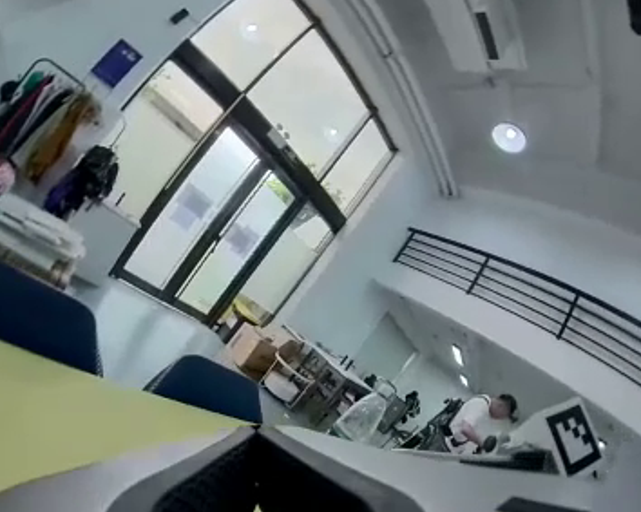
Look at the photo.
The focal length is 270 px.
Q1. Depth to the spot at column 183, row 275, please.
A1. 3.277 m

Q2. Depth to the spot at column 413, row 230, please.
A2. 5.644 m

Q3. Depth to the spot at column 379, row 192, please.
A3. 4.859 m

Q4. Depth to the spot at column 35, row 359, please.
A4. 0.287 m

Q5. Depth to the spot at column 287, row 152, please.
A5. 3.776 m

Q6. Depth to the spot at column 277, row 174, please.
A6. 3.848 m

